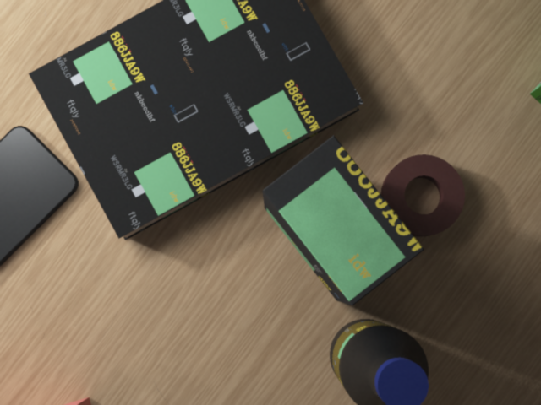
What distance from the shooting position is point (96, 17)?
825 millimetres

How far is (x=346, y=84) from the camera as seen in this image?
0.785 m

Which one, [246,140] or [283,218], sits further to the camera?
[246,140]

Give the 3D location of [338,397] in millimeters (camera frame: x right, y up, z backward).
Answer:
(56, -161, -798)

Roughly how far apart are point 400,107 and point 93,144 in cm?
25.7

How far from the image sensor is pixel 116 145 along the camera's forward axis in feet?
2.563

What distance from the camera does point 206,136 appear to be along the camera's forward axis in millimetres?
782

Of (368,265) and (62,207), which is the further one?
(62,207)

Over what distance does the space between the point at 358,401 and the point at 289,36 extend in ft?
0.998

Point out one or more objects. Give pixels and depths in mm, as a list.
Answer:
- bottle (379, 364): 598 mm

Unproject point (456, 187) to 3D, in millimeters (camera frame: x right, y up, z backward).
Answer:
(153, 12, -793)

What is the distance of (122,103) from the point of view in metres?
0.784

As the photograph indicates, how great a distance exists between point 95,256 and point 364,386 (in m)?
0.283

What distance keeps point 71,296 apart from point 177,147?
0.155m

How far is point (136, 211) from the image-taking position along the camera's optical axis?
2.549ft

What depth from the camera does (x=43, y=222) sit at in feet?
2.643

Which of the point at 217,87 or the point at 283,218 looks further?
the point at 217,87

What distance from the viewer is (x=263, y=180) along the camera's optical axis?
81.3cm
